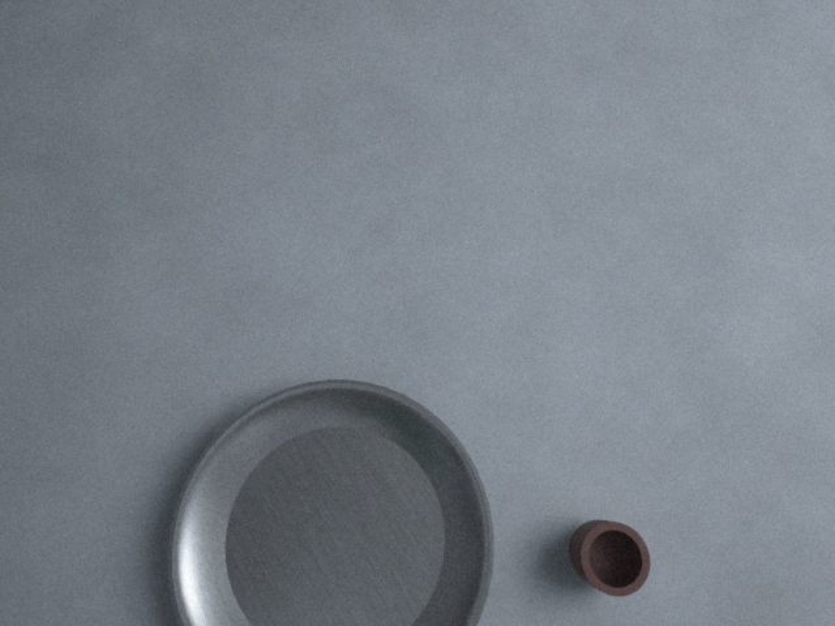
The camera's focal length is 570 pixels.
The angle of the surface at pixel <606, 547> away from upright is 90 degrees.
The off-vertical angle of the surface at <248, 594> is 90 degrees.
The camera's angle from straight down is 17 degrees.
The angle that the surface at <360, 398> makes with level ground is 33 degrees.
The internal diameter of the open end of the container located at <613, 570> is 1 in.
